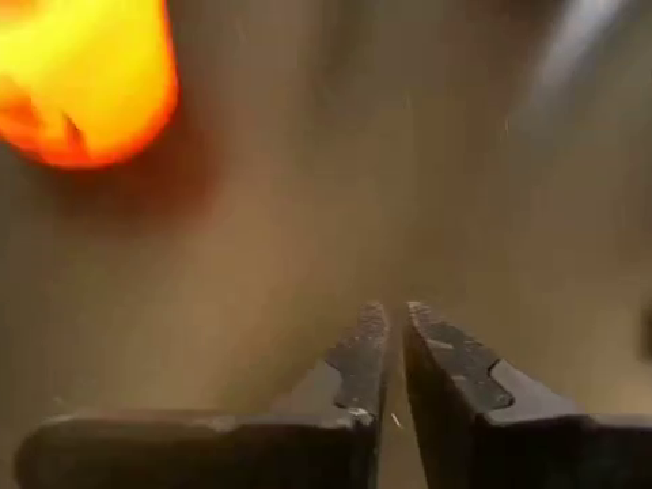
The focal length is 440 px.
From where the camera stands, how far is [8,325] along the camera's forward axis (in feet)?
0.769

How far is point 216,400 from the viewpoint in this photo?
233mm

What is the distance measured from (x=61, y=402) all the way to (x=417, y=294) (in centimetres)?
19.9

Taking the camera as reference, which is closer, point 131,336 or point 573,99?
point 131,336

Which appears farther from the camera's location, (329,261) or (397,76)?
(397,76)

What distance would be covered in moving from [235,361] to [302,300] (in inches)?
1.93

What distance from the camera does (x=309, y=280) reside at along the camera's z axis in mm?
255

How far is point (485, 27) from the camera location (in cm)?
32.0

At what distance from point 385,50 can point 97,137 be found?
19.4cm

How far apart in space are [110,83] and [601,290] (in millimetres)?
295

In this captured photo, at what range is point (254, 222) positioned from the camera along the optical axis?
0.860 feet

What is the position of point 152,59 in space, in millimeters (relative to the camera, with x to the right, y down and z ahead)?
(-81, -87, 209)

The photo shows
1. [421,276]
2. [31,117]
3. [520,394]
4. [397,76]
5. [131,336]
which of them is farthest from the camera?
[397,76]

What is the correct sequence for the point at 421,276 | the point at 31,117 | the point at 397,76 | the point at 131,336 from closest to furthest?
the point at 31,117
the point at 131,336
the point at 421,276
the point at 397,76

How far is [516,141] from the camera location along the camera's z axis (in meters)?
0.294

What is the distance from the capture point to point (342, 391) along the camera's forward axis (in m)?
0.063

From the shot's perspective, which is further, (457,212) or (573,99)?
(573,99)

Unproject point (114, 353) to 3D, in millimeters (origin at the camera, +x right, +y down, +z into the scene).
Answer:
(-112, 58, 235)

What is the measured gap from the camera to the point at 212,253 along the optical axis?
0.255m

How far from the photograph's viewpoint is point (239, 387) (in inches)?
9.27

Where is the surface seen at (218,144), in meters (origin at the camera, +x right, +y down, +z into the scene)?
(-0.066, -0.061, 0.274)

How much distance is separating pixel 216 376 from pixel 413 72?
233 mm
